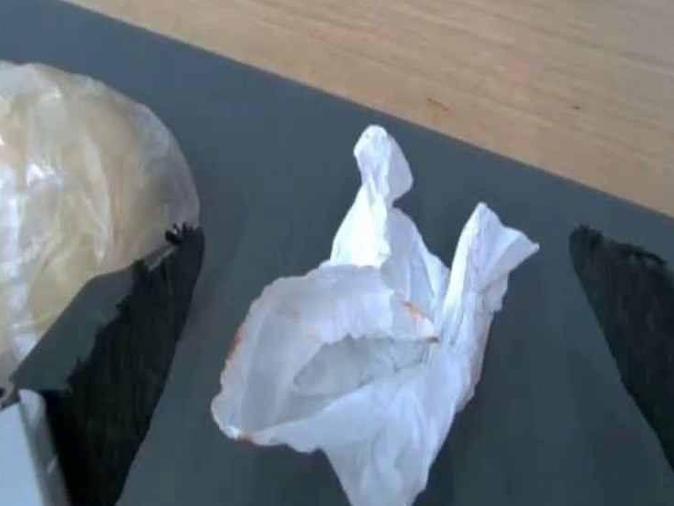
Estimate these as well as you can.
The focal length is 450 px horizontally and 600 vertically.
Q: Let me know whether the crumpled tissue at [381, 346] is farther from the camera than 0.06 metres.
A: yep
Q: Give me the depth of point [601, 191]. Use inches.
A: 8 inches
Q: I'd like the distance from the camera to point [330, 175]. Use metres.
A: 0.19 metres
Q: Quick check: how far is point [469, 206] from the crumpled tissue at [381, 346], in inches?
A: 4 inches
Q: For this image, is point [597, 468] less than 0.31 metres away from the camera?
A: yep
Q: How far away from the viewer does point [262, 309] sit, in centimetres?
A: 12 centimetres
